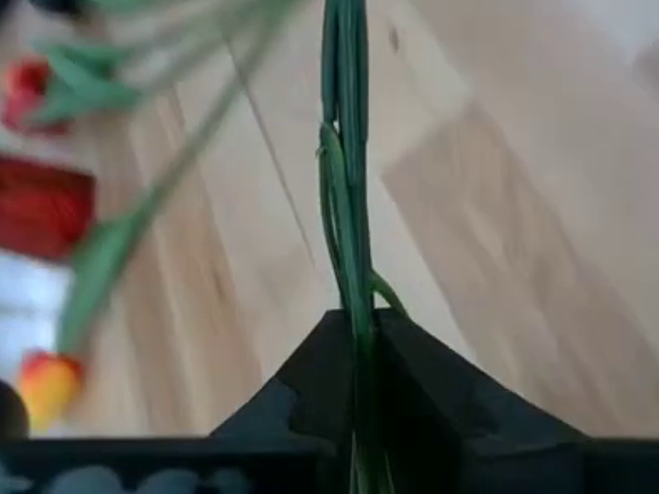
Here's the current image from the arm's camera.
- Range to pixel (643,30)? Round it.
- ~17 centimeters
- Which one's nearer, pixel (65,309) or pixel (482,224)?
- Pixel (482,224)
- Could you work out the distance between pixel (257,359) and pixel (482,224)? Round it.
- ~11 centimeters
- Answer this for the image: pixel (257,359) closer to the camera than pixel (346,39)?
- No
